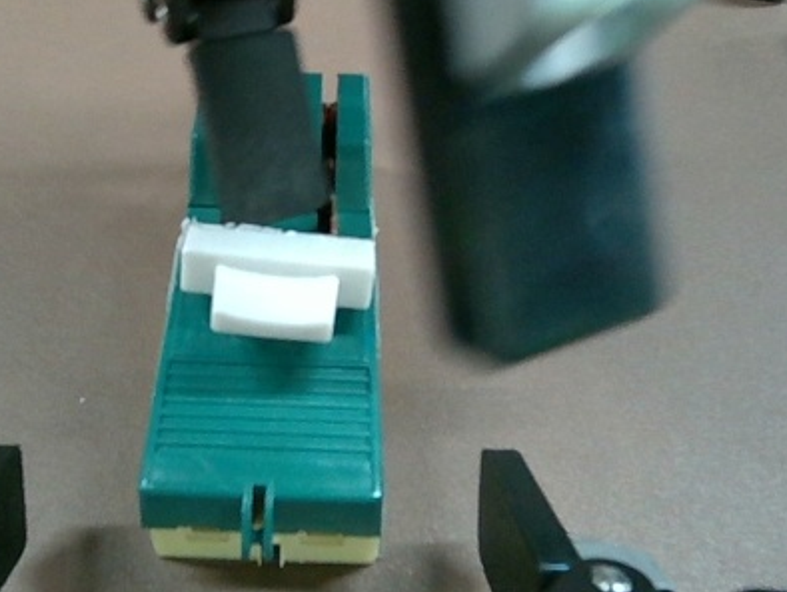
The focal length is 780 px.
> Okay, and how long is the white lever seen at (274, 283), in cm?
About 2.2 cm
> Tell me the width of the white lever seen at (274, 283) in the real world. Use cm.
About 1.1 cm
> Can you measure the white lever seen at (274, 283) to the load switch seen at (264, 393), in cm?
About 2.0 cm
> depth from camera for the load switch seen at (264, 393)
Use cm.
About 14.3 cm
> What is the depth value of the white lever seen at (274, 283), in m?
About 0.144 m
